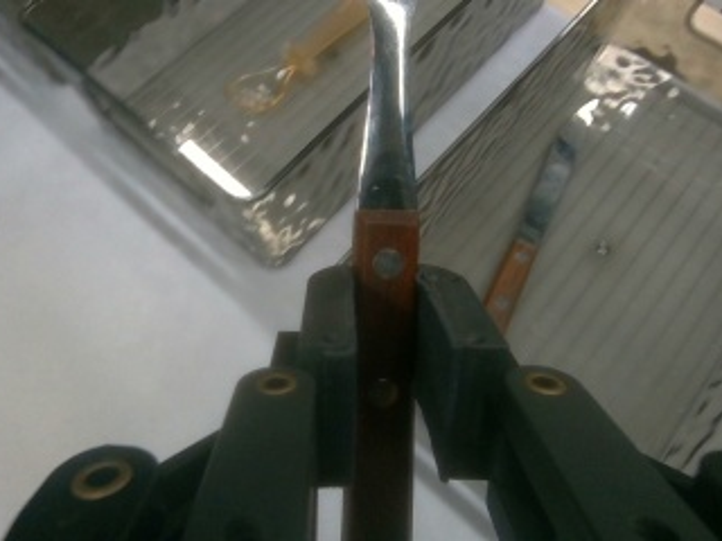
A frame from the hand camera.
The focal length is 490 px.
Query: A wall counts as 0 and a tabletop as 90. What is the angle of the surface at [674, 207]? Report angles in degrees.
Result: about 90 deg
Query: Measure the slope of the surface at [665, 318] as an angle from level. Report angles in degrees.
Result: about 1 deg
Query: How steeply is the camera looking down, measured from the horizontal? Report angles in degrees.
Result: about 69 deg
